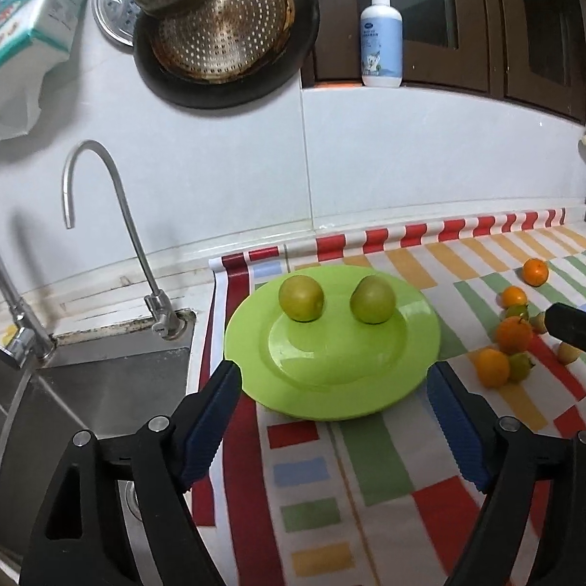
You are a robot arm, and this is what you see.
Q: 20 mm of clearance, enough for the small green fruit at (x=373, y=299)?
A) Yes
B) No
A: B) No
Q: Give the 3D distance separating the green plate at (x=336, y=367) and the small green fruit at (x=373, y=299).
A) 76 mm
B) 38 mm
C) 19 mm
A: A) 76 mm
